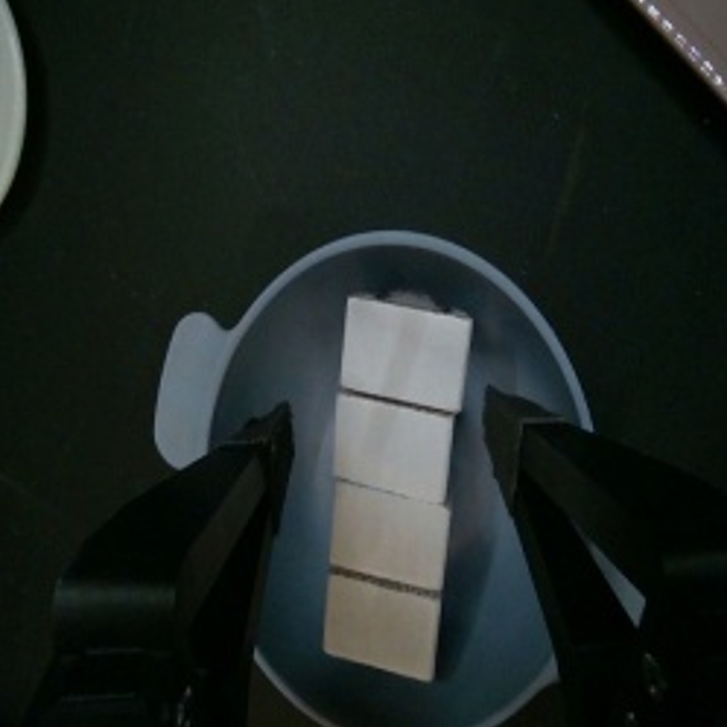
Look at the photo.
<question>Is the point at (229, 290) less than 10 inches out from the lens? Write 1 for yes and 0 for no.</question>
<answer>1</answer>
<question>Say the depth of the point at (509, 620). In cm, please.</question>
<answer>approx. 15.9 centimetres</answer>
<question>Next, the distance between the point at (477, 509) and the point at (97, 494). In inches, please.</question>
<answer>approx. 6.7 inches</answer>
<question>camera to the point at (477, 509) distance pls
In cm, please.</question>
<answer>approx. 17.2 centimetres</answer>
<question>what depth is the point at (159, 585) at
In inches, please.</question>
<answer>approx. 2.8 inches</answer>
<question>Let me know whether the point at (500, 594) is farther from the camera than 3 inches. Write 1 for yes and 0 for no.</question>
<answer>1</answer>
